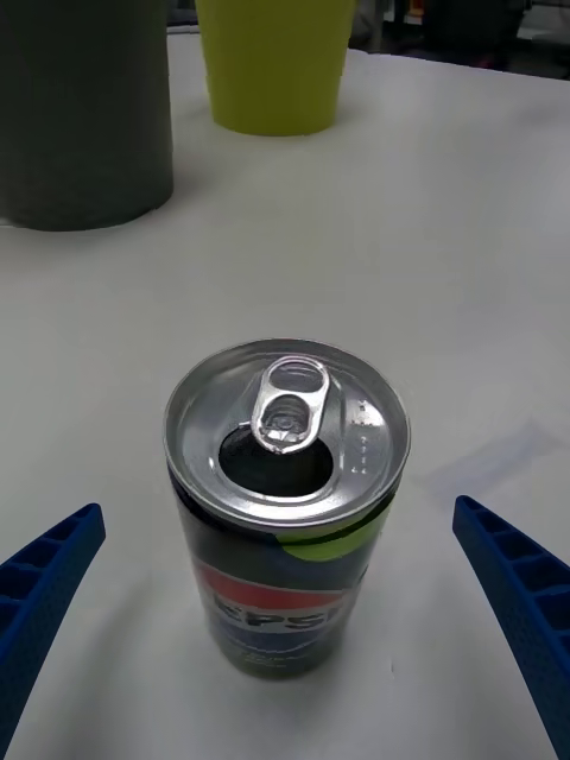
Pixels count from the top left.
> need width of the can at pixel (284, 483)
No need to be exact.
The can at pixel (284, 483) has a width of 2in.
